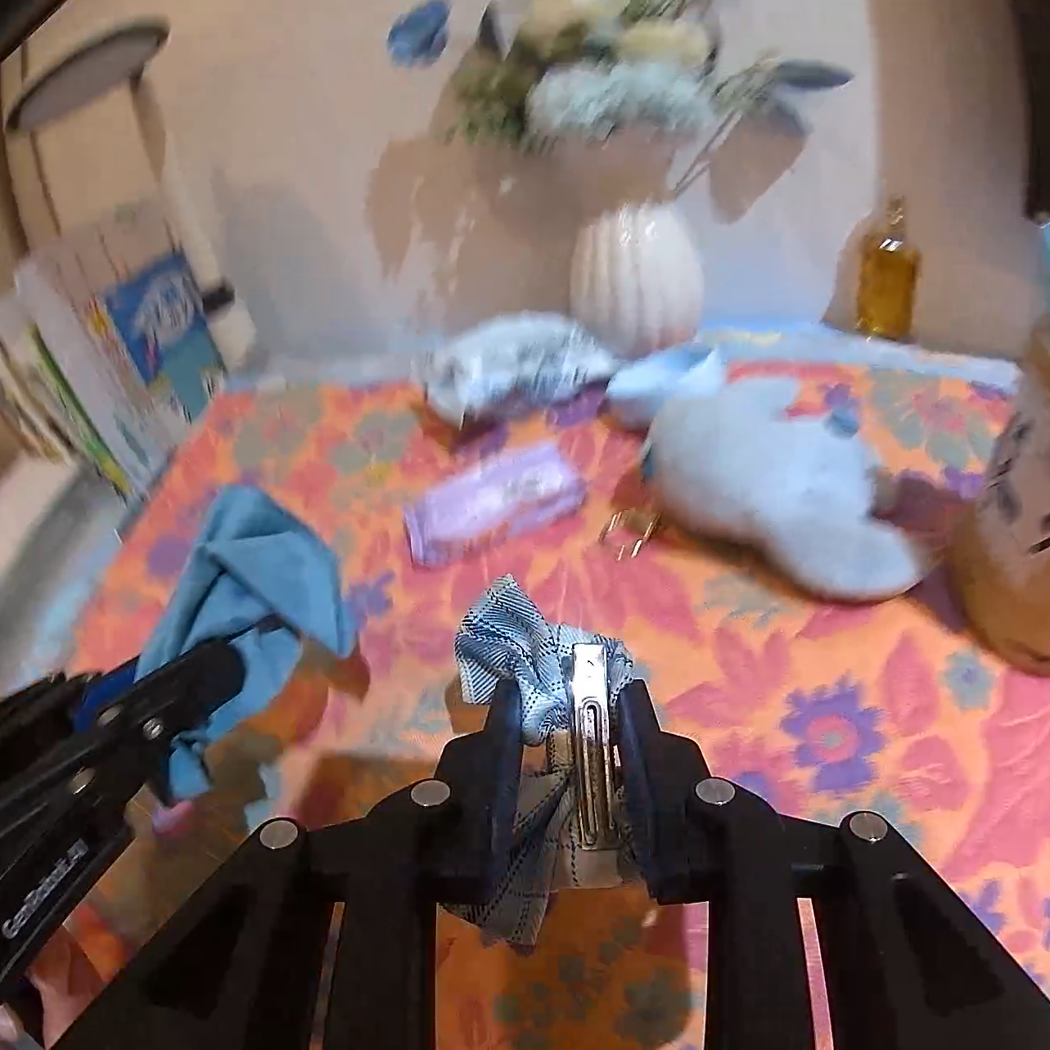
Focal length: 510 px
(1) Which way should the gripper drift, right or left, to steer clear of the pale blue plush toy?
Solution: left
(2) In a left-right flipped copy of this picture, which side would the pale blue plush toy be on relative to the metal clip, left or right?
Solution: left
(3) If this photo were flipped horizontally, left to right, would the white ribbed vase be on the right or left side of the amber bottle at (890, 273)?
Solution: right
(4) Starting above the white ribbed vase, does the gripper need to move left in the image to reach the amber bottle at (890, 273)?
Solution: no
